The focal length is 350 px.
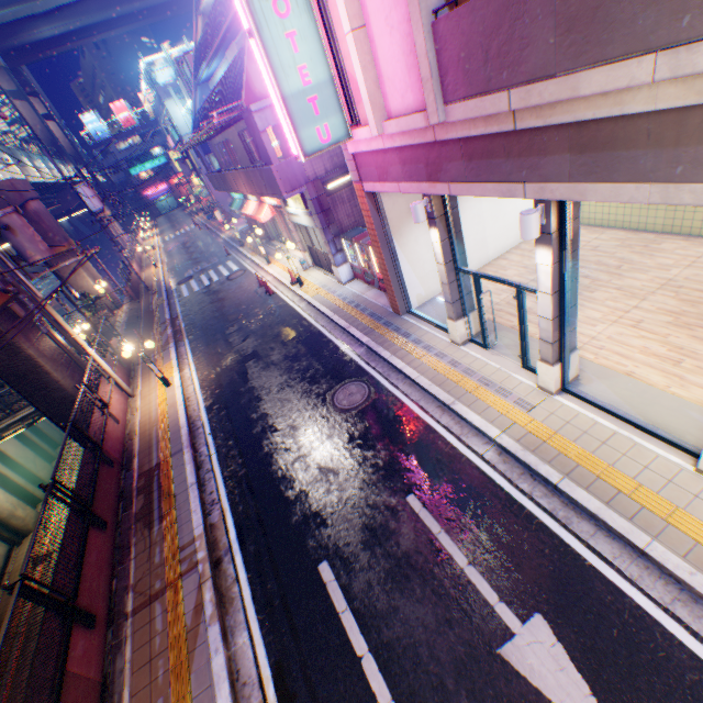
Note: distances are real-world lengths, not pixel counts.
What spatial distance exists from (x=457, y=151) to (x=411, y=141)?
1160mm

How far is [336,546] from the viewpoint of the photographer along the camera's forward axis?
6.88 metres

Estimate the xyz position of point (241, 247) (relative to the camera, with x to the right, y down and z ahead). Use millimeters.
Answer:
(-8877, -8347, 28266)

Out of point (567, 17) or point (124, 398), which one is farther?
point (124, 398)

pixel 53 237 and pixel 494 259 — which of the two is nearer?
pixel 494 259

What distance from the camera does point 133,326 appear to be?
21047mm

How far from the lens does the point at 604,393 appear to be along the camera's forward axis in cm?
730

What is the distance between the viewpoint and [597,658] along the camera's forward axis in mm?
4582

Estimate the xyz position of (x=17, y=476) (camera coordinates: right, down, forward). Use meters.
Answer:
(-19.14, 7.13, 20.11)

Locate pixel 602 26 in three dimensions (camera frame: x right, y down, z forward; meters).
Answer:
(2.58, -3.34, 3.61)

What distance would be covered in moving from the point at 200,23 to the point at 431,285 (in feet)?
80.8

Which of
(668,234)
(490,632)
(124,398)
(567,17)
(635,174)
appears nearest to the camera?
(567,17)

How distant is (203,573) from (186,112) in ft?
130

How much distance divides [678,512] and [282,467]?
7625 millimetres

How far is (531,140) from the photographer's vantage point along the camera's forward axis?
16.7 feet

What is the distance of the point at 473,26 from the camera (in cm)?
471

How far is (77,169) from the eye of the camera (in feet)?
149

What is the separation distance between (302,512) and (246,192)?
16.8 m

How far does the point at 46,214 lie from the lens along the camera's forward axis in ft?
75.3

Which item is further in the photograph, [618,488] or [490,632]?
[618,488]

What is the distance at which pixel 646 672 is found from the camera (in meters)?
4.35

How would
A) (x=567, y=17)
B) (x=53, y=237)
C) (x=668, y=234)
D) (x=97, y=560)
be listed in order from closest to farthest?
(x=567, y=17)
(x=97, y=560)
(x=668, y=234)
(x=53, y=237)

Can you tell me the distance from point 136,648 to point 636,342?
12.0m
